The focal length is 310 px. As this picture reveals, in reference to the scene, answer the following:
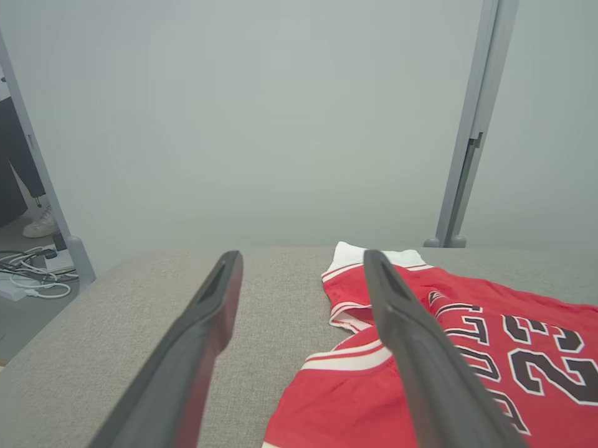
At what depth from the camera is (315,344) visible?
30.2 cm

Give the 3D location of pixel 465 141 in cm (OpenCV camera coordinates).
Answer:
(36.8, -18.3, 66.7)

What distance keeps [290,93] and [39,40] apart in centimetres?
50.7

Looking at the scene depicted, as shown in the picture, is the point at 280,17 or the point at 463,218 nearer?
the point at 280,17

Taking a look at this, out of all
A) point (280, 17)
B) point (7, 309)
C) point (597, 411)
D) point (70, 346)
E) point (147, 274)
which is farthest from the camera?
point (7, 309)

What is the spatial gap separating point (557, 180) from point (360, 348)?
0.735 meters

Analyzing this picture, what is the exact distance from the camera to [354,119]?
0.652 metres

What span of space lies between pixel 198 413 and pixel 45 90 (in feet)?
2.704

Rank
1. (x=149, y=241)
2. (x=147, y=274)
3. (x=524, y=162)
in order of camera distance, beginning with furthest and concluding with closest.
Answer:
1. (x=149, y=241)
2. (x=524, y=162)
3. (x=147, y=274)

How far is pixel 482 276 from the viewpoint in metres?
0.398

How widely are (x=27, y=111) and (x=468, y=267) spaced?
90.6 cm

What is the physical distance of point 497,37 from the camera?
57.5 centimetres

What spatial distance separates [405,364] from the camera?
0.069 meters

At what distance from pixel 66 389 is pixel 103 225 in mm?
607

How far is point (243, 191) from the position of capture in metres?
0.735

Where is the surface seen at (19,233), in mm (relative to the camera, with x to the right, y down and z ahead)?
(-1324, 46, 1460)

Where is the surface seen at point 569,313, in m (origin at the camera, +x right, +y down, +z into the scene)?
(0.292, 0.098, 0.319)

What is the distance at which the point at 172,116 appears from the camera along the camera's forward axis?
0.657 metres

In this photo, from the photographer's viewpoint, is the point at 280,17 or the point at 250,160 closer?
the point at 280,17

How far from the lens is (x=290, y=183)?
28.44 inches

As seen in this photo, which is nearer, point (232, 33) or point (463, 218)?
point (232, 33)

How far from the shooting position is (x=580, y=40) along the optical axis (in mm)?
560

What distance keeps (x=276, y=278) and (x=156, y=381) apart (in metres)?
0.353
